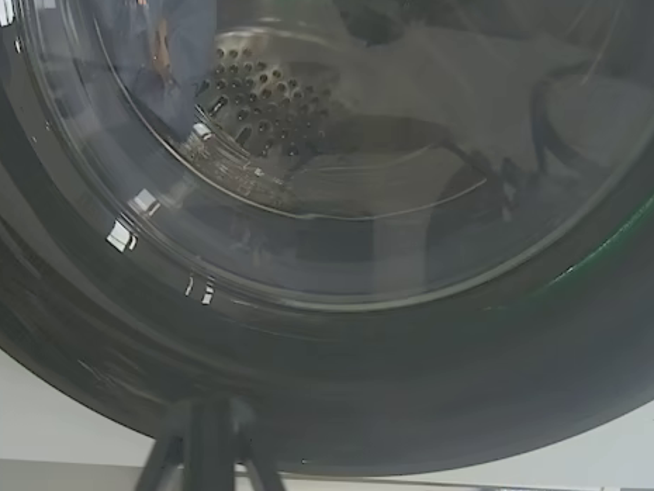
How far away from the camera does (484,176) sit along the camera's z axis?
36.7 cm

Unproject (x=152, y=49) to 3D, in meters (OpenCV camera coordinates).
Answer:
(-0.091, -0.103, 0.363)

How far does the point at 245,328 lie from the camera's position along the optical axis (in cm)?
37.3

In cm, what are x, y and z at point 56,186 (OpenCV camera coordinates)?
(-14.2, -3.2, 35.5)

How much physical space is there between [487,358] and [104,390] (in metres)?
0.206

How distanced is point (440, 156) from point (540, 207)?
0.181 ft

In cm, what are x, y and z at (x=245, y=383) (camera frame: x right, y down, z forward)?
(-4.4, 7.6, 37.2)

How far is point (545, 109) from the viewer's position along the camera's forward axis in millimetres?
351

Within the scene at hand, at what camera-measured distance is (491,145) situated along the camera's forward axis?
363 millimetres

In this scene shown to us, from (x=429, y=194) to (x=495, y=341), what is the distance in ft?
0.269

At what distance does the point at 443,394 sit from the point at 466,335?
0.109ft

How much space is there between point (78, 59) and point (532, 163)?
23.4cm

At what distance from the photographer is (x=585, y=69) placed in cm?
34.1

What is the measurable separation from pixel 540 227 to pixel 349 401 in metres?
0.130

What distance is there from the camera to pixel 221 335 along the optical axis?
37.3 cm

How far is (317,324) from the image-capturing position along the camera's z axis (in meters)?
0.373

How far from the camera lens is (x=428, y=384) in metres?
0.366

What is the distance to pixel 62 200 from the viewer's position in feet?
1.172
